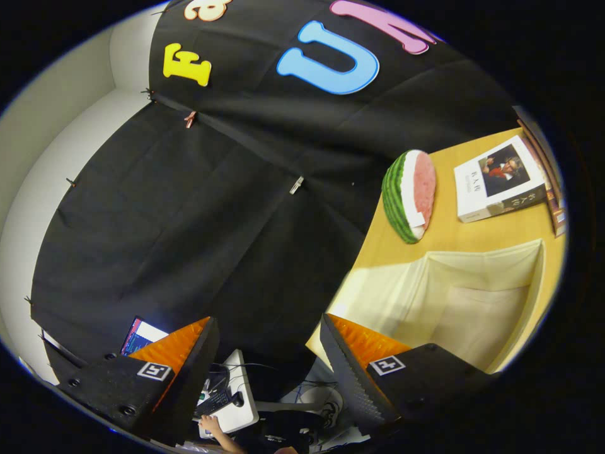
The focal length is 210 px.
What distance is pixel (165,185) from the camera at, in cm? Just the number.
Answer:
83.2
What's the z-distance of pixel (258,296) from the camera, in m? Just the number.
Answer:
0.943
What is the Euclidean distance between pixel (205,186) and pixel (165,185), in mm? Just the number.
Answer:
208
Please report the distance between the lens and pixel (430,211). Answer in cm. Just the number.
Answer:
49.3
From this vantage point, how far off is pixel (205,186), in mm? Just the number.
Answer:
906
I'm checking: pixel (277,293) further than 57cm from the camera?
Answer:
yes
